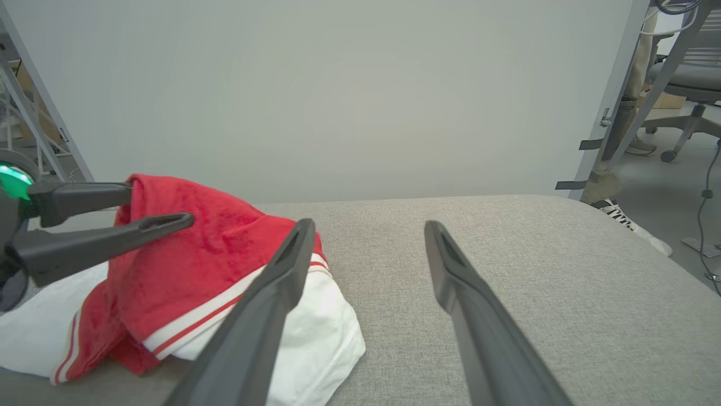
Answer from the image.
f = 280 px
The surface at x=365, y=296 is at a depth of 10.1 in.
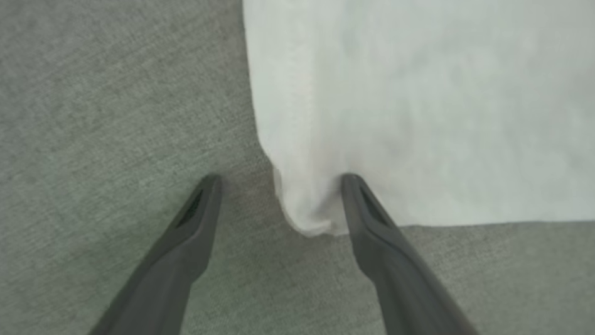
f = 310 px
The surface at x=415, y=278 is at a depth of 2.7 in.
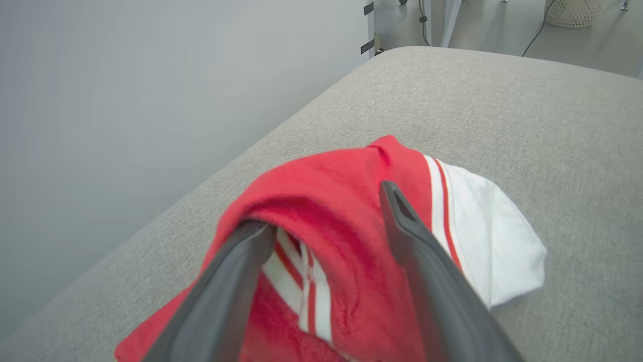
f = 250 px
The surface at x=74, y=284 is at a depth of 9.3 in.
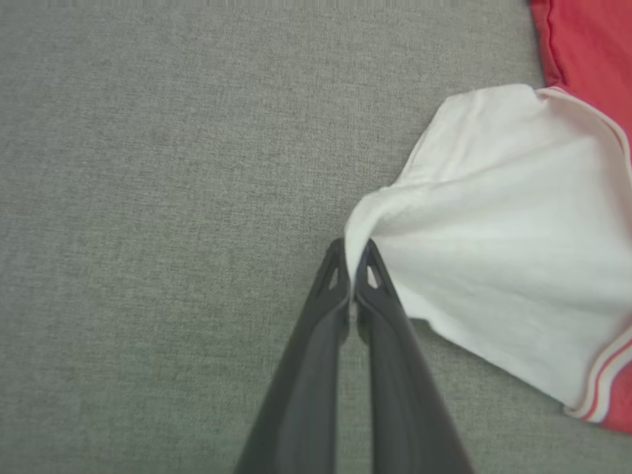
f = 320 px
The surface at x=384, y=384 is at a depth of 2.5 in.
